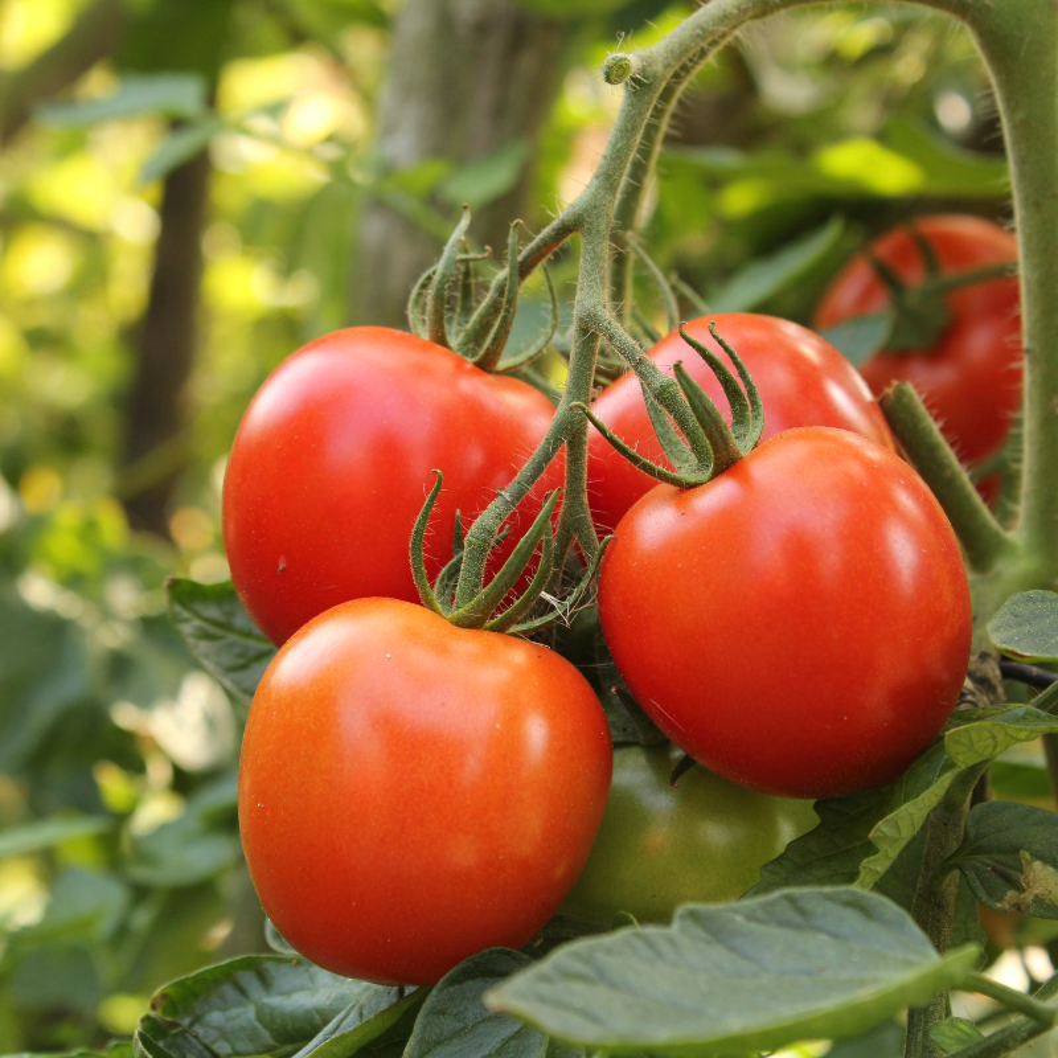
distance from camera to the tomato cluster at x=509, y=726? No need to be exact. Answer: Somewhere near 29 cm.
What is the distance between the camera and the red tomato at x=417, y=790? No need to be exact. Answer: Somewhere near 29 cm.
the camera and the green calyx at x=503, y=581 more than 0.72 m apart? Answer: no
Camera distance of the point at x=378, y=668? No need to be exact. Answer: Around 29 cm.
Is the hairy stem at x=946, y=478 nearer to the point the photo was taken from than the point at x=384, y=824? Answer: no
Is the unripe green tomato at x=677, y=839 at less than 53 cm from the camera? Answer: yes
